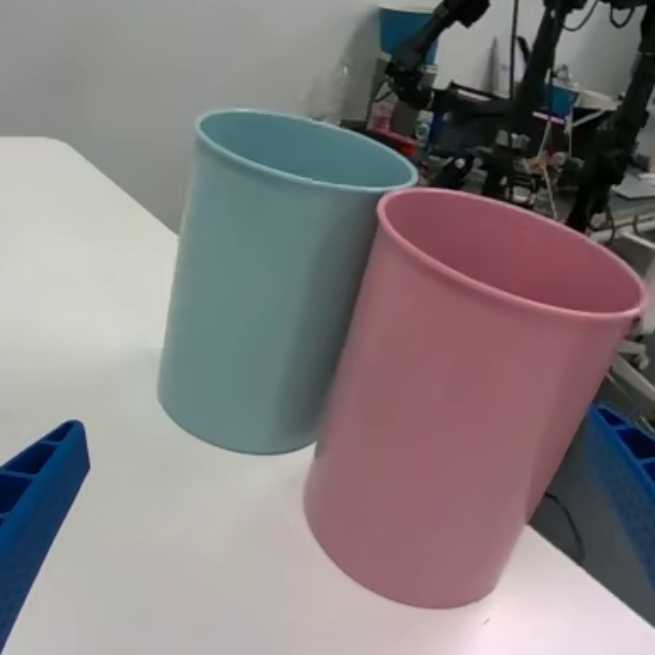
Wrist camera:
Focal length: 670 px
> Distance, the pink bin at (x=466, y=362) to the light blue bin at (x=275, y=241)?
a. 22 cm b. 10 cm c. 15 cm d. 32 cm
c
> Is the width of the pink bin at (x=466, y=362) above 10 cm?
a. No b. Yes
b
> Distance of the pink bin at (x=466, y=362) from the lens?
a. 35 cm b. 21 cm c. 56 cm d. 13 cm
a
> How far off is the light blue bin at (x=275, y=241) from whoever took this picture?
a. 43 cm b. 20 cm c. 198 cm d. 92 cm
a
> Estimate the actual length of the pink bin at (x=466, y=362).
a. 17 cm b. 67 cm c. 42 cm d. 27 cm
d
